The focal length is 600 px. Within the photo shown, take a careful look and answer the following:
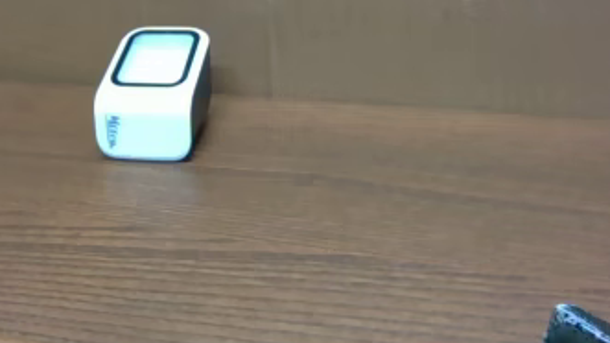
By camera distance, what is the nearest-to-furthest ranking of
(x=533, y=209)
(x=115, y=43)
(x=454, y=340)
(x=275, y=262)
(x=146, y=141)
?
(x=454, y=340), (x=275, y=262), (x=533, y=209), (x=146, y=141), (x=115, y=43)

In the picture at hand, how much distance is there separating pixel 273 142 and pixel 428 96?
174 millimetres

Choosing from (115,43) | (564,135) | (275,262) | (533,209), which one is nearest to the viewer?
(275,262)

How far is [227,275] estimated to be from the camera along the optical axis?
0.398 meters

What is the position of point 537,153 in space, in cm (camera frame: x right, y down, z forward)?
(20.0, -1.7, 54.0)

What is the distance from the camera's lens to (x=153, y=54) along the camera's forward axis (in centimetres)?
54.6

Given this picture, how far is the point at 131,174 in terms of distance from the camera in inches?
20.09

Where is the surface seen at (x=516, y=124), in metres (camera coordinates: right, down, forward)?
(0.201, -0.046, 0.592)

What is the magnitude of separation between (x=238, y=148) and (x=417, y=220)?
7.19 inches

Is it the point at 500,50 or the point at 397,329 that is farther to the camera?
the point at 500,50

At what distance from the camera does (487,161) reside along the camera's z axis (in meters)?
0.531

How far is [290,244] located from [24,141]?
1.008ft

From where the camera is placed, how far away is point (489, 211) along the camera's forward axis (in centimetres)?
46.6

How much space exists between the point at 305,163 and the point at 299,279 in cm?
15.2

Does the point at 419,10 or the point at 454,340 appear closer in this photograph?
the point at 454,340

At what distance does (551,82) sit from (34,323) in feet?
1.624

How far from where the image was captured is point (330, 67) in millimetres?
627

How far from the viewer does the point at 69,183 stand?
1.632ft

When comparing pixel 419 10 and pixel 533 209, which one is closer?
pixel 533 209

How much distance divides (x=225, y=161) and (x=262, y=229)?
4.31 inches

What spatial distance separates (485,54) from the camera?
589 millimetres

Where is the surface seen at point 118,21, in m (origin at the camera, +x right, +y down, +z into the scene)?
(-0.212, -0.170, 0.651)

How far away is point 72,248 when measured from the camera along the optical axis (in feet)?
1.375
